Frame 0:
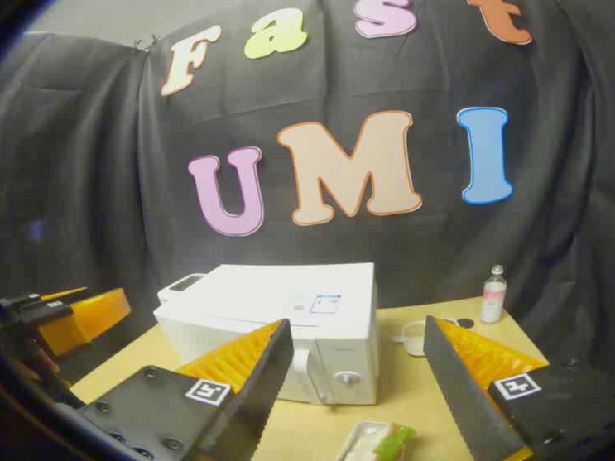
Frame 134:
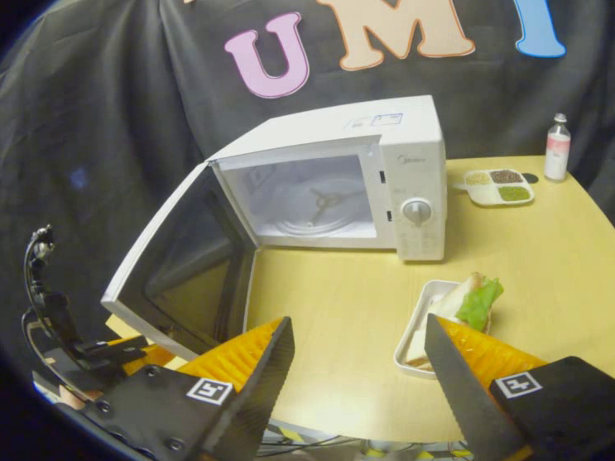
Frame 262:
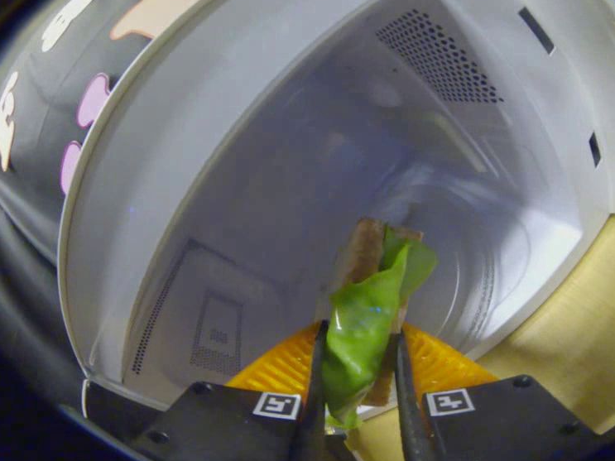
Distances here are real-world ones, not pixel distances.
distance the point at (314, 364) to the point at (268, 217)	10.5 inches
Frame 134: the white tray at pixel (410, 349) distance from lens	11.2 inches
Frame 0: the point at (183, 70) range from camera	28.3 inches
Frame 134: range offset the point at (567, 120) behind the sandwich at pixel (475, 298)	6.7 inches
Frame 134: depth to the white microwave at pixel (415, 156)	11.8 inches
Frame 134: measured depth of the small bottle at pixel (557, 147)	14.1 inches
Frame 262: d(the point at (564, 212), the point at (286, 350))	7.1 inches
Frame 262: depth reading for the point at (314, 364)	3.7 inches
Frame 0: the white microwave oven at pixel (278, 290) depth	20.1 inches
